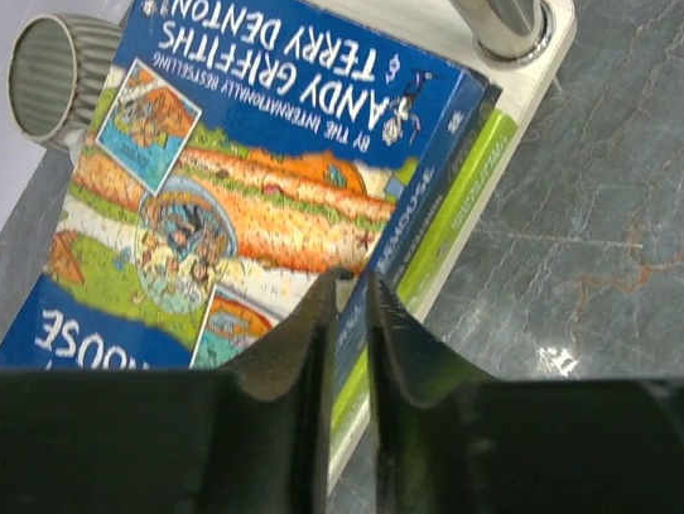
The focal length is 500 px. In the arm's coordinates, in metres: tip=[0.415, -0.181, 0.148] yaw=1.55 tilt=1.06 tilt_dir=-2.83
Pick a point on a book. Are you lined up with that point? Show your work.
Book: pixel (266, 129)
Spot straight below the gripper: (410, 280)
Gap right in the picture: about -0.030 m
Gap up in the picture: about 0.051 m
Picture right, in the arm's axes = (cos(yaw), sin(yaw)) = (cos(1.55), sin(1.55)) = (0.021, 1.000)
Picture up, in the arm's axes = (-sin(yaw), cos(yaw)) = (-1.000, 0.021)
Move = gap right * picture right + gap up * picture up = -0.030 * (0.021, 1.000) + 0.051 * (-1.000, 0.021) = (-0.052, -0.029) m
Target = tip + move = (0.415, -0.181) + (-0.052, -0.029) = (0.363, -0.210) m
Length of the move = sqrt((-0.052)^2 + (-0.029)^2) = 0.060 m
Lined up (within 0.02 m)? 0.060 >= 0.02, so no
